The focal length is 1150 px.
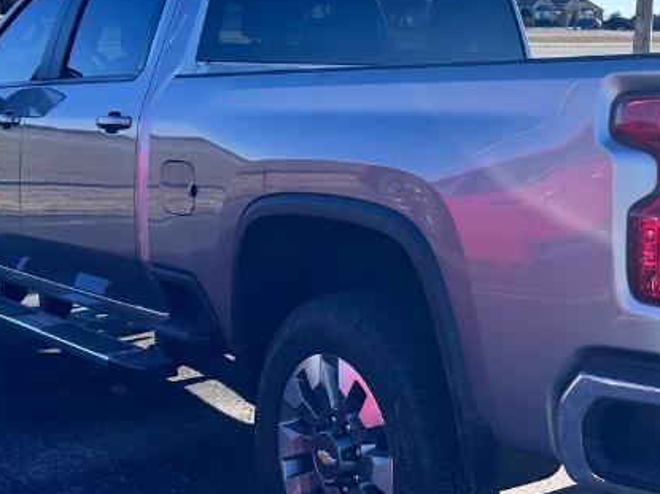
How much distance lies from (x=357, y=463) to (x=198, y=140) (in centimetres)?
124

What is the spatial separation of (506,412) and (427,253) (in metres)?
0.45

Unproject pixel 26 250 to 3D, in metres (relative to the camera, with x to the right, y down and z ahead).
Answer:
(-1.33, 0.00, 5.20)

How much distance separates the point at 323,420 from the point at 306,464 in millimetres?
170

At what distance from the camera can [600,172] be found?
254 centimetres

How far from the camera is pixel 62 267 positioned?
493 centimetres

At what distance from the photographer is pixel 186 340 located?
13.4 feet

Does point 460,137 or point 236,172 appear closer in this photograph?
point 460,137

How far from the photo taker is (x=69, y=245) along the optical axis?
483 centimetres

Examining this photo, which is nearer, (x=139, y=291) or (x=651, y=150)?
(x=651, y=150)

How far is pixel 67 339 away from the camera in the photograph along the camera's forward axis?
182 inches

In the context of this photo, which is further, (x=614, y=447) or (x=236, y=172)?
(x=236, y=172)

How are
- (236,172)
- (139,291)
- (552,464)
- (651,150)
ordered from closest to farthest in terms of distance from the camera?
(651,150)
(552,464)
(236,172)
(139,291)

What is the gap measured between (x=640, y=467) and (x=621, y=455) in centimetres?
5

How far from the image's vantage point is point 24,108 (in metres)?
5.07

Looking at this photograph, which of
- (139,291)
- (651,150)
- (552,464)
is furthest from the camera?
(139,291)

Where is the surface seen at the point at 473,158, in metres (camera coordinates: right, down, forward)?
(0.36, -0.22, 2.84)

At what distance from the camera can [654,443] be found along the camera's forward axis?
106 inches

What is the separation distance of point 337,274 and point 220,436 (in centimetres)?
157

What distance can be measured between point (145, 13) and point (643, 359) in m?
2.72

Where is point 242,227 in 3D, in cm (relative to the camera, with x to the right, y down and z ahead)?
(-27, -6, 365)

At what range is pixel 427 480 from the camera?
3.05 m

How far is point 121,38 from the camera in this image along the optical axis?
15.4ft
